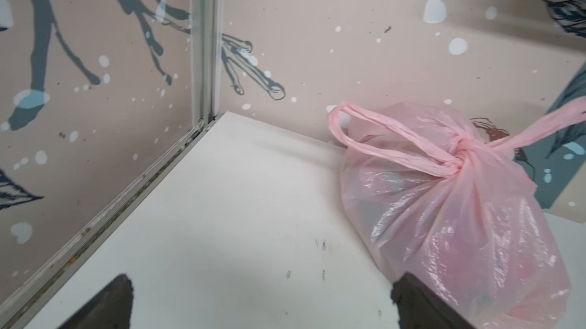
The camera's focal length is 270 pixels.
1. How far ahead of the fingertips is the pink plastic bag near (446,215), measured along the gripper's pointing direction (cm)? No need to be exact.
13 cm
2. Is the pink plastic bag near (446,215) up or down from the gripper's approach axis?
down
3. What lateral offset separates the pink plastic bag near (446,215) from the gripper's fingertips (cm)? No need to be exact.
18 cm to the right
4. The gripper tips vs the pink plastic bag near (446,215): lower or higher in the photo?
lower
